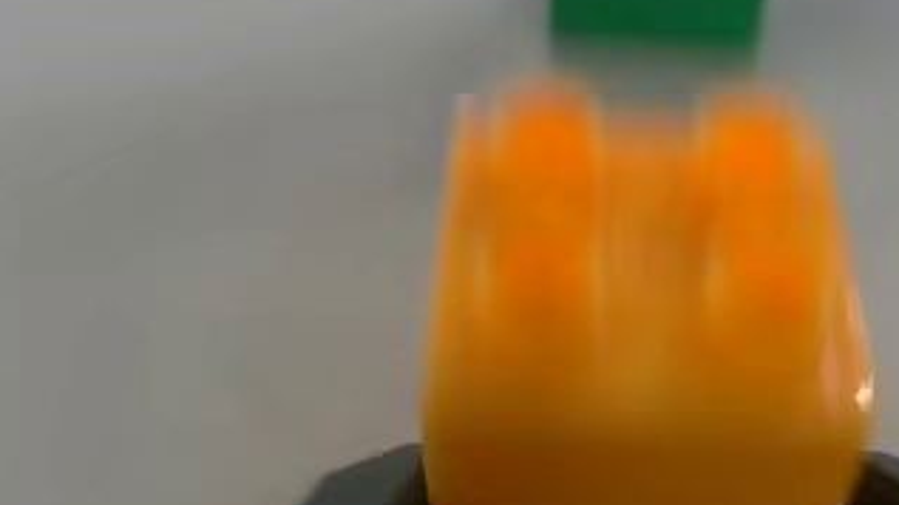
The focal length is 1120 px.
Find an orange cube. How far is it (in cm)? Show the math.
Position in the image: (650, 367)
Edges: (430, 370), (872, 382)
Span in pixels = sqrt((872 - 430)^2 + (382 - 370)^2) = 442 px
Real span: about 3.3 cm
Distance = focal length * real span / span in pixels = 1120 * 3.3 / 442 = 8.4 cm
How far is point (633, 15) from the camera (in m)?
0.17
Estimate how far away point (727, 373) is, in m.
0.08
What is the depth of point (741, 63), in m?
0.17
